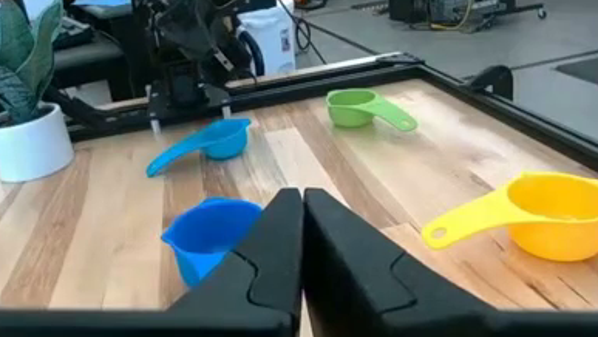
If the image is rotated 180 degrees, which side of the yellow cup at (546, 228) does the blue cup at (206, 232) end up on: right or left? right
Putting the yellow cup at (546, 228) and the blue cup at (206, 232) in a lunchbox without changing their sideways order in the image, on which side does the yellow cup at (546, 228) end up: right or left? right
